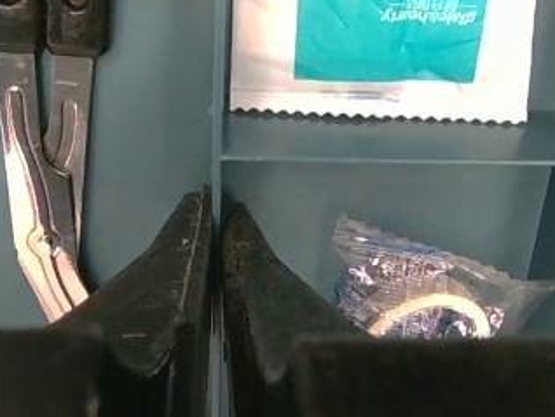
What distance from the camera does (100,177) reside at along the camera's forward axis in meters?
0.152

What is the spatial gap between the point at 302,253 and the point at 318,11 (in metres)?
0.058

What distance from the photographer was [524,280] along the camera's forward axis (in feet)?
0.547

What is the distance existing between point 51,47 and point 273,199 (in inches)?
2.27

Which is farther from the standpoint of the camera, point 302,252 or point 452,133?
point 302,252

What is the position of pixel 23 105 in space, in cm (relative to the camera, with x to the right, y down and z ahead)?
(-5.4, -2.2, 14.0)

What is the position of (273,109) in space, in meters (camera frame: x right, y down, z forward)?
(-0.001, -0.020, 0.137)

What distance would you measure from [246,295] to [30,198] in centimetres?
7.6

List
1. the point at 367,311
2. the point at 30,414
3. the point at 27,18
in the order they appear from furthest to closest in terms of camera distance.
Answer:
1. the point at 367,311
2. the point at 27,18
3. the point at 30,414

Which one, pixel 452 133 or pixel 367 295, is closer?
pixel 452 133

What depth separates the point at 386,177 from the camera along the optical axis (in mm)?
153

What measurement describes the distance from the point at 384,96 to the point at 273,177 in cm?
3.1

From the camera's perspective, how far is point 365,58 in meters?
0.132

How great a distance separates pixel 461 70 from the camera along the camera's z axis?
5.27 inches

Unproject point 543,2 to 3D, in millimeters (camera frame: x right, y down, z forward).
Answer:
(53, -41, 135)

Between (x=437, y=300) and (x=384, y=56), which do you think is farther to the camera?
(x=437, y=300)

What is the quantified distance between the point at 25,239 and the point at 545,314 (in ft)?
0.390

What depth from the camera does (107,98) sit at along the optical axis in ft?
0.471

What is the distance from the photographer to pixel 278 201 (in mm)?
154

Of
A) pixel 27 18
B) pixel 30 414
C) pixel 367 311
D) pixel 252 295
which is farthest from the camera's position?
pixel 367 311

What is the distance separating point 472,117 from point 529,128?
0.012 m

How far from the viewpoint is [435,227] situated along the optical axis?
15.9 cm

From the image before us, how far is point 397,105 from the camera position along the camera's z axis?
137mm
